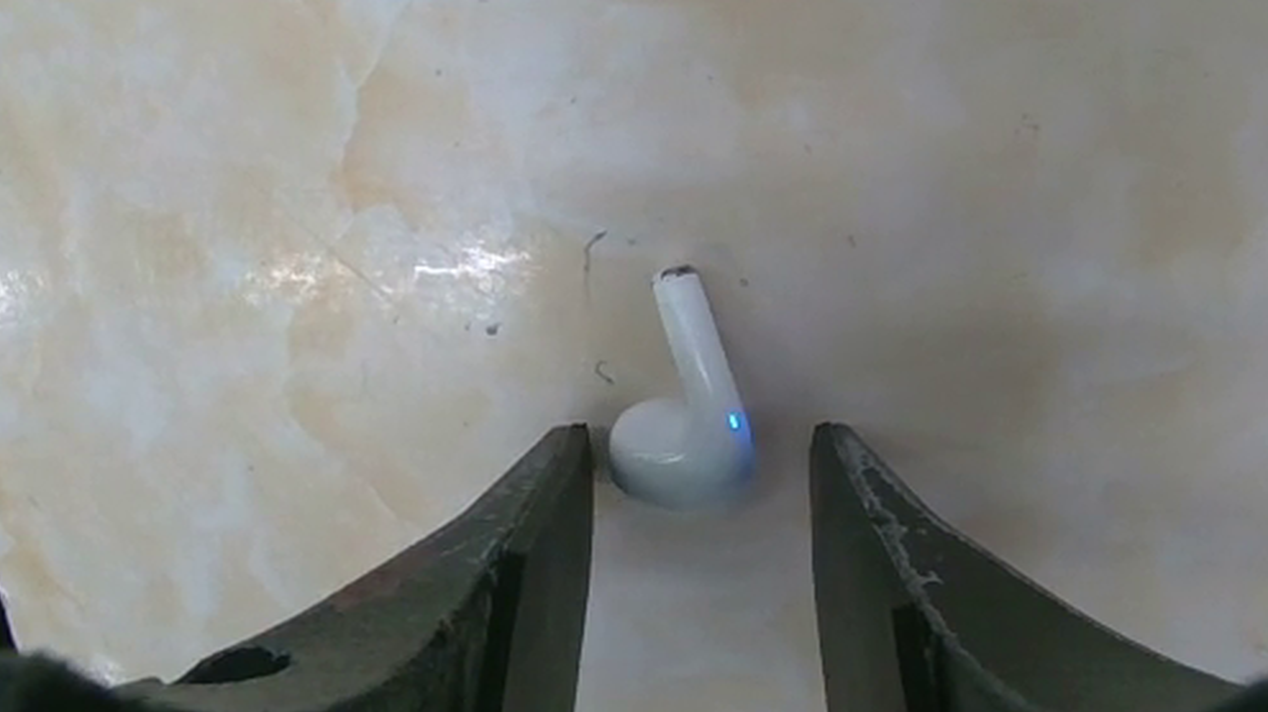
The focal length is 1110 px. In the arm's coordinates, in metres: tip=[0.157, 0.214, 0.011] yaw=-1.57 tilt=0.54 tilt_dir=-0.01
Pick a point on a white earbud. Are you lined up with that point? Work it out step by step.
White earbud: at (680, 441)
Going straight down, the gripper lands at: (701, 443)
Offset right in the picture ≈ -0.003 m
Offset up in the picture ≈ 0.001 m
Picture right, in the arm's axes = (cos(yaw), sin(yaw)) = (cos(-1.57), sin(-1.57)) = (0.001, -1.000)
Picture up, in the arm's axes = (-sin(yaw), cos(yaw)) = (1.000, 0.001)
Move = offset right × picture right + offset up × picture up = -0.003 × (0.001, -1.000) + 0.001 × (1.000, 0.001) = (0.001, 0.003) m
New position = tip + move = (0.157, 0.214) + (0.001, 0.003) = (0.158, 0.217) m
Distance to move = √(0.001² + 0.003²) = 0.003 m
Lined up (within 0.02 m)? 0.003 < 0.02, so yes
